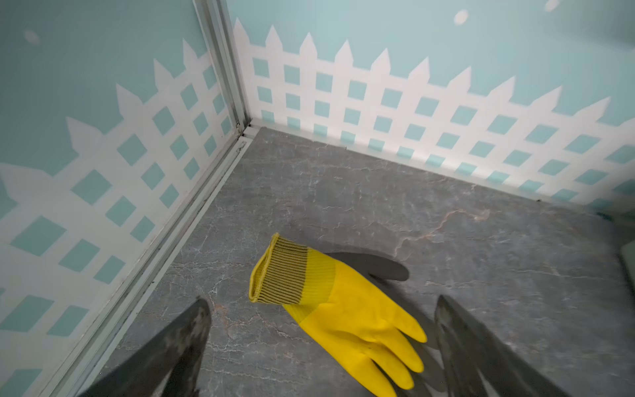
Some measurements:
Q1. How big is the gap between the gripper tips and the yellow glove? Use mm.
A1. approximately 180 millimetres

